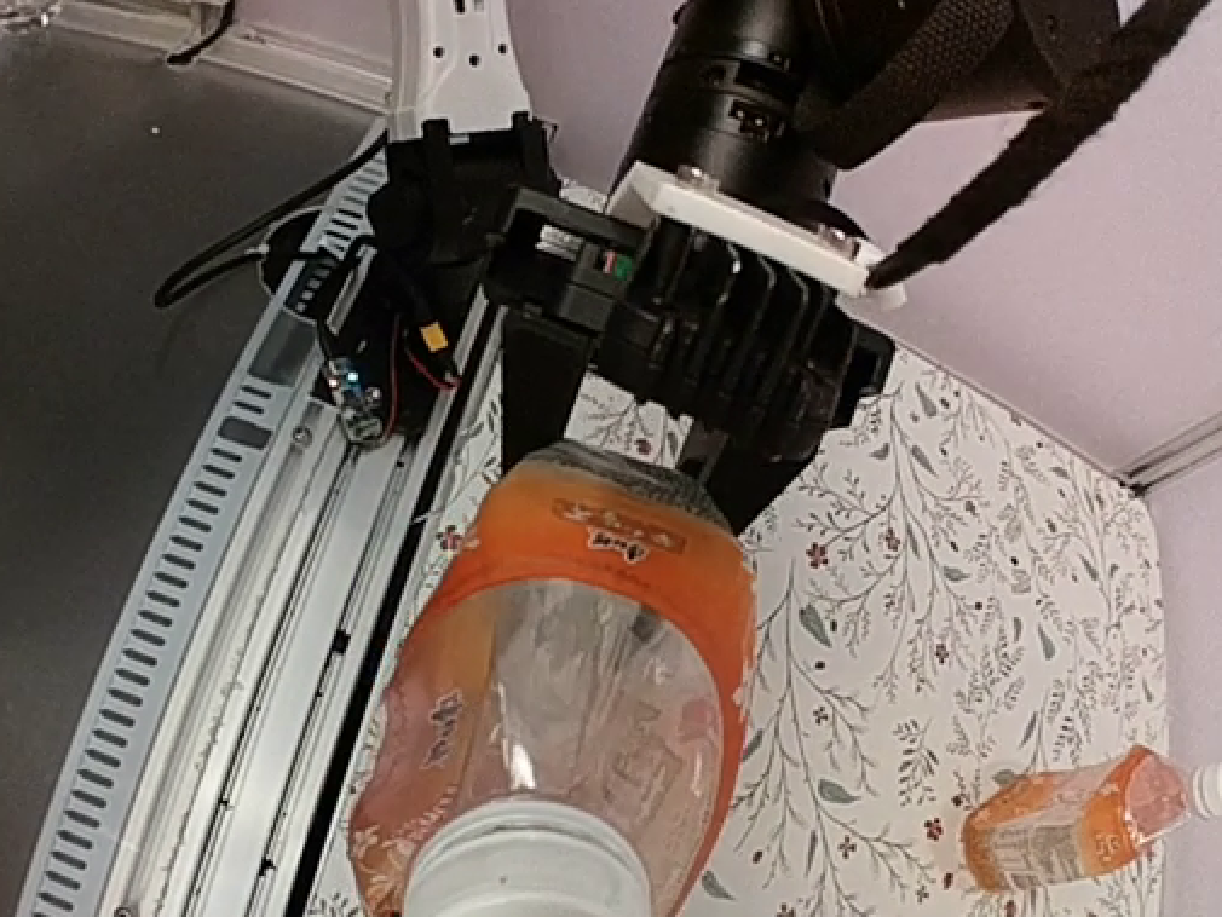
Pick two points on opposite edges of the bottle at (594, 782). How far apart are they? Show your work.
Actual size ≈ 5.9 cm
Endpoints: (386, 713), (719, 824)
Size in pixels = √((719 - 386)² + (824 - 713)²) = 351 px
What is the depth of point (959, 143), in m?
0.506
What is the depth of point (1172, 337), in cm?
58.1
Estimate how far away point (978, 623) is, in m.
0.560
